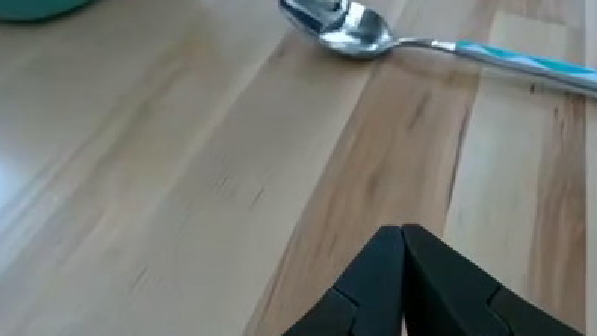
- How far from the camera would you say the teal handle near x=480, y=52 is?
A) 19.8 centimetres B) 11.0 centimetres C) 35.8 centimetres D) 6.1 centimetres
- A
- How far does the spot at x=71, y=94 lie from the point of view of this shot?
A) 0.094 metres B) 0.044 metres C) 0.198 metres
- C
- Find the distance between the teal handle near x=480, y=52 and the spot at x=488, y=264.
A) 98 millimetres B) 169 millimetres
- A
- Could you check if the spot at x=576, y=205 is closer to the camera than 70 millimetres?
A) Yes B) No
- B
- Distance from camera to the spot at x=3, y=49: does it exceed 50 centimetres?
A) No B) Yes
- A
